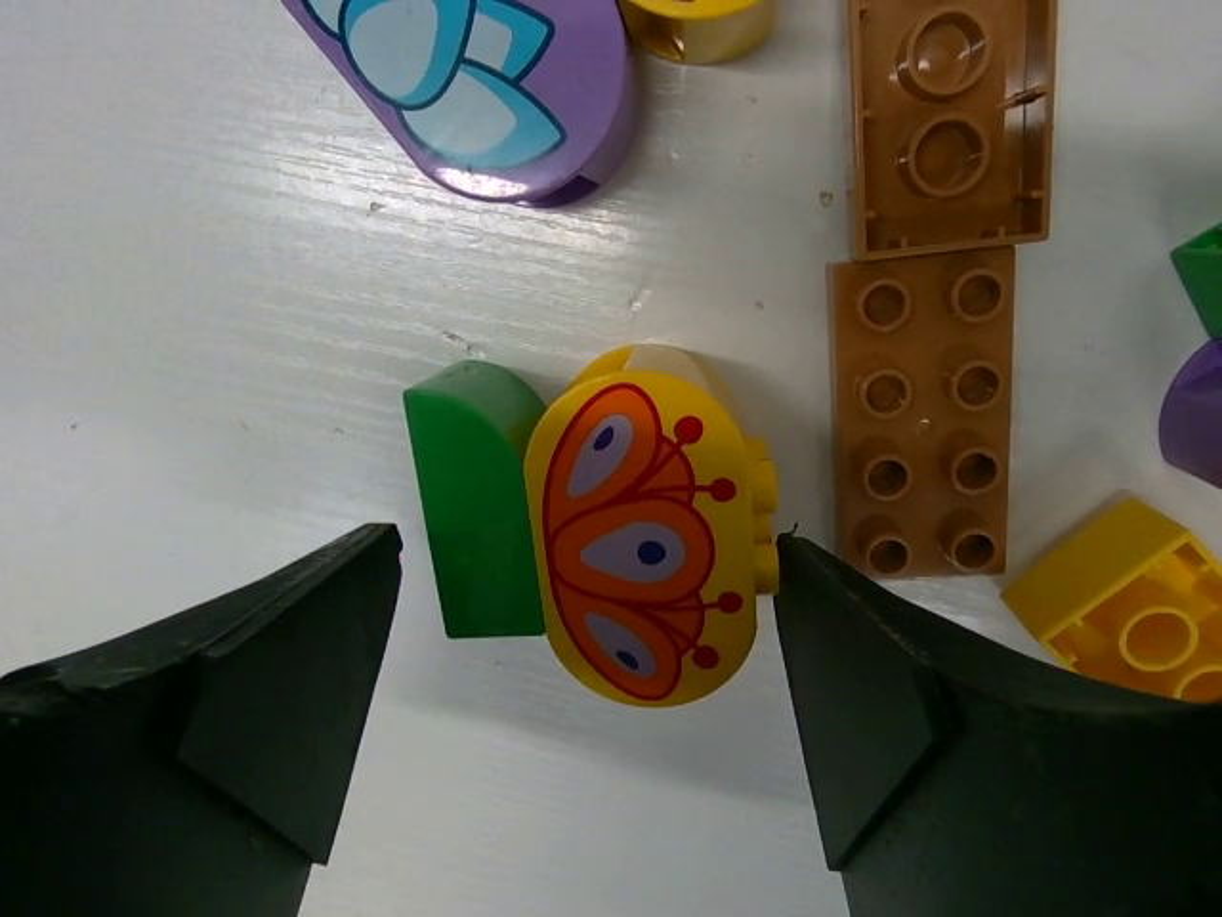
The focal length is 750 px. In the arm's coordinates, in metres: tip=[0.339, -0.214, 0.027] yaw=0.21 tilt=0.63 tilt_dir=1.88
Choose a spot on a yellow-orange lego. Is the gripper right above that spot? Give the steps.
Yellow-orange lego: at (652, 495)
Going straight down, the gripper lands at: (580, 549)
Gap right in the image ≈ 0.014 m
Gap up in the image ≈ 0.017 m
Image right, in the arm's axes = (cos(yaw), sin(yaw)) = (cos(0.21), sin(0.21)) = (0.978, 0.208)
Image up, in the arm's axes = (-sin(yaw), cos(yaw)) = (-0.208, 0.978)
Move = gap right × image right + gap up × image up = 0.014 × (0.978, 0.208) + 0.017 × (-0.208, 0.978) = (0.010, 0.020) m
Target = tip + move = (0.339, -0.214) + (0.010, 0.020) = (0.349, -0.194) m
Distance to move = √(0.010² + 0.020²) = 0.022 m
Lined up (within 0.02 m)? 0.022 ≥ 0.02, so no
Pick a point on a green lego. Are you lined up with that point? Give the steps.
Green lego: at (472, 419)
Going straight down, the gripper lands at: (580, 549)
Gap right in the image ≈ -0.017 m
Gap up in the image ≈ 0.029 m
Image right, in the arm's axes = (cos(yaw), sin(yaw)) = (cos(0.21), sin(0.21)) = (0.978, 0.208)
Image up, in the arm's axes = (-sin(yaw), cos(yaw)) = (-0.208, 0.978)
Move = gap right × image right + gap up × image up = -0.017 × (0.978, 0.208) + 0.029 × (-0.208, 0.978) = (-0.023, 0.025) m
Target = tip + move = (0.339, -0.214) + (-0.023, 0.025) = (0.316, -0.189) m
Distance to move = √((-0.023)² + 0.025²) = 0.034 m
Lined up (within 0.02 m)? 0.034 ≥ 0.02, so no
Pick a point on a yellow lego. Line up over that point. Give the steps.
Yellow lego: at (1121, 600)
Going straight down, the gripper lands at: (580, 549)
Gap right in the image ≈ 0.099 m
Gap up in the image ≈ -0.004 m
Image right, in the arm's axes = (cos(yaw), sin(yaw)) = (cos(0.21), sin(0.21)) = (0.978, 0.208)
Image up, in the arm's axes = (-sin(yaw), cos(yaw)) = (-0.208, 0.978)
Move = gap right × image right + gap up × image up = 0.099 × (0.978, 0.208) + (-0.004) × (-0.208, 0.978) = (0.098, 0.017) m
Target = tip + move = (0.339, -0.214) + (0.098, 0.017) = (0.437, -0.197) m
Distance to move = √(0.098² + 0.017²) = 0.099 m
Lined up already (within 0.02 m)? 0.099 ≥ 0.02, so no
